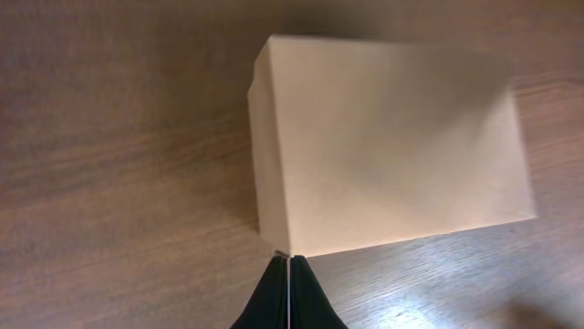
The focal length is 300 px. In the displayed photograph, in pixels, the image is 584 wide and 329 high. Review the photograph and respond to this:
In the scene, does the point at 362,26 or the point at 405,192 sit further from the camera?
the point at 362,26

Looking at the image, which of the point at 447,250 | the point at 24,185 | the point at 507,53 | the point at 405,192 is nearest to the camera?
the point at 405,192

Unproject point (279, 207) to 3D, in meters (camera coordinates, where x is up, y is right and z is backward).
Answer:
(-0.026, -0.008, -0.185)

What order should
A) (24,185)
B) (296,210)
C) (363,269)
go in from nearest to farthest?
(296,210) < (24,185) < (363,269)

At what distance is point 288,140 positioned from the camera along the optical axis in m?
0.175

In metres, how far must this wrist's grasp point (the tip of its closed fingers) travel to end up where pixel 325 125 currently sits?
0.107

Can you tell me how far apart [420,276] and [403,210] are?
156 mm

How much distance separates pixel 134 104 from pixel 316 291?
0.244 meters

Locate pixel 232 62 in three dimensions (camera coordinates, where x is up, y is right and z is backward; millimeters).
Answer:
(97, -57, -279)

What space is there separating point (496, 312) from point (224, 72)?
38.9 cm

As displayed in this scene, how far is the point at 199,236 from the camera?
252 mm

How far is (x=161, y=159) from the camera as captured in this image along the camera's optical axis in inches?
9.90

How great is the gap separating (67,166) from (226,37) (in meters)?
0.175

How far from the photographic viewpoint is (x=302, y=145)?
17.7cm

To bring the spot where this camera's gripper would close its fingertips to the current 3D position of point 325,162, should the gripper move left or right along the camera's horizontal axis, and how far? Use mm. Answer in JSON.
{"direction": "right", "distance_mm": 21}

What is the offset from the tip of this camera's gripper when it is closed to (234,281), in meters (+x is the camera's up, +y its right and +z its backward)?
(-0.067, -0.049, -0.160)

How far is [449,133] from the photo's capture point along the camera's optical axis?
0.686ft

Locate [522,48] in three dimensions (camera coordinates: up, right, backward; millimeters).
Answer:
(156, 308, -393)

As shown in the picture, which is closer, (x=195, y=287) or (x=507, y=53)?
(x=195, y=287)

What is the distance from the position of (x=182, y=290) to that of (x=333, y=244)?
0.475ft

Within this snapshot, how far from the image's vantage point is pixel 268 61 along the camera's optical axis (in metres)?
0.184

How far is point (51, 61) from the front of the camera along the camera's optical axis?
9.35 inches

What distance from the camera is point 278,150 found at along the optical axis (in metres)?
0.176

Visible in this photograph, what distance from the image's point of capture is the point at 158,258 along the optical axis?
9.50 inches

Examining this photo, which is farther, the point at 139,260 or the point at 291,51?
the point at 139,260

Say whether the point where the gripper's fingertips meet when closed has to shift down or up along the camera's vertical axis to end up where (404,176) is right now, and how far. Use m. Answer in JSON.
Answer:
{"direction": "up", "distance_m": 0.026}
